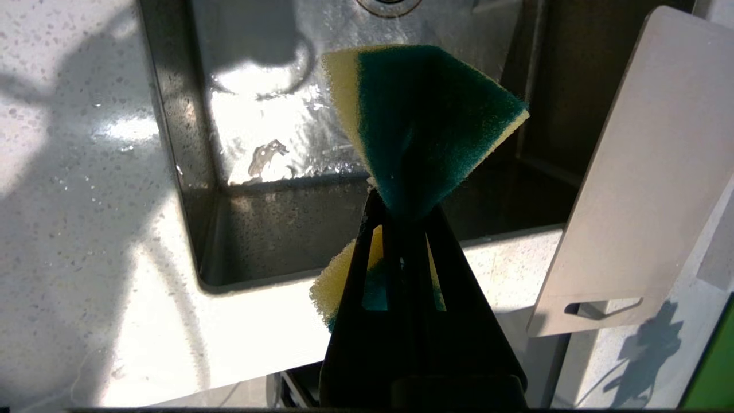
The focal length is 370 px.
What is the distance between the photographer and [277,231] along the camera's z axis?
1.344 feet

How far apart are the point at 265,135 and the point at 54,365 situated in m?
0.313

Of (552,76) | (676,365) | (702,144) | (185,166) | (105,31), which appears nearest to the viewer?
(105,31)

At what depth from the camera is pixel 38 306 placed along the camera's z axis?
0.267 m

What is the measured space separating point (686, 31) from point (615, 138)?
11.2 centimetres

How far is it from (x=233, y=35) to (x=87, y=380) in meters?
0.372

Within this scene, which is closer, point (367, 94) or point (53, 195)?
point (367, 94)

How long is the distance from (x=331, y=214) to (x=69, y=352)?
27.1cm

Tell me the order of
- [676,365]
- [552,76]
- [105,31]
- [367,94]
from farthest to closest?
[676,365] → [552,76] → [105,31] → [367,94]

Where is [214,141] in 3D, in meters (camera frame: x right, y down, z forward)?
(-0.185, -0.088, 0.459)

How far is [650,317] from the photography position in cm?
53.1

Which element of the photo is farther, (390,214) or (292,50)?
(292,50)

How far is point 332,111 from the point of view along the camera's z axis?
1.647ft

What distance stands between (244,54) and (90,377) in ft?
1.182

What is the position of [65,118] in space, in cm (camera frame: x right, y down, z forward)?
(-18.6, -5.9, 22.9)

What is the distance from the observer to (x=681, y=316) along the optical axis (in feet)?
1.958

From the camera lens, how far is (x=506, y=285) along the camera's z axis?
16.74 inches

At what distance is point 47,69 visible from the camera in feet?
0.712

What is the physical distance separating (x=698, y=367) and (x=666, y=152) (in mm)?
541

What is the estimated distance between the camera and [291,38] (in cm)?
45.2

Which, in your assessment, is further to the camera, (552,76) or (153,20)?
(552,76)

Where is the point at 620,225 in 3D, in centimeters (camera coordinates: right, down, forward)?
(29.9, 1.4, 42.6)

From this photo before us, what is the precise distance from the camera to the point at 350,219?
1.430 feet
